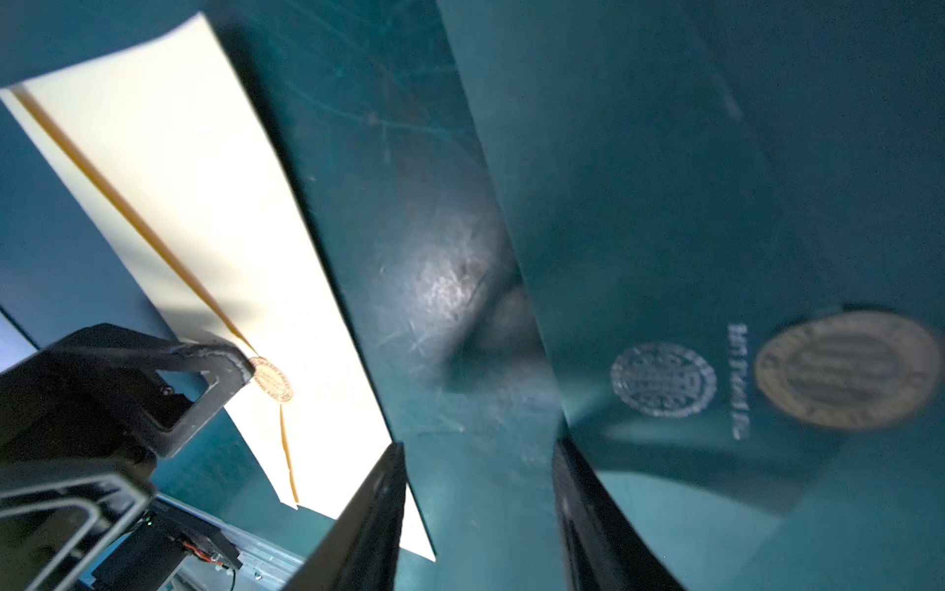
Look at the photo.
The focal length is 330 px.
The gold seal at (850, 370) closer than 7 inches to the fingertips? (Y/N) Y.
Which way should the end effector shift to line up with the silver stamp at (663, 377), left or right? Right.
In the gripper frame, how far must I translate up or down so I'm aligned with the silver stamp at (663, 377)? Up: 1.4 inches.
